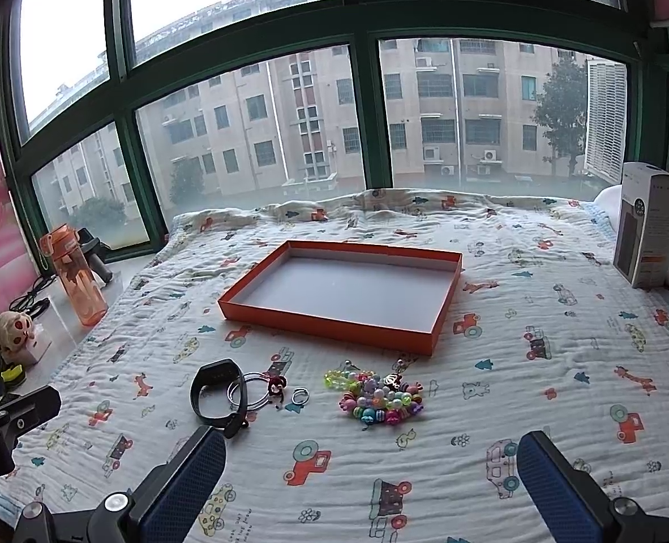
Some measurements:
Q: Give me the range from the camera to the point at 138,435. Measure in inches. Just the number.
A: 12
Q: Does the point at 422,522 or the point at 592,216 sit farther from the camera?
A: point at 592,216
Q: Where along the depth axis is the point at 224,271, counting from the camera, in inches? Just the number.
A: 25
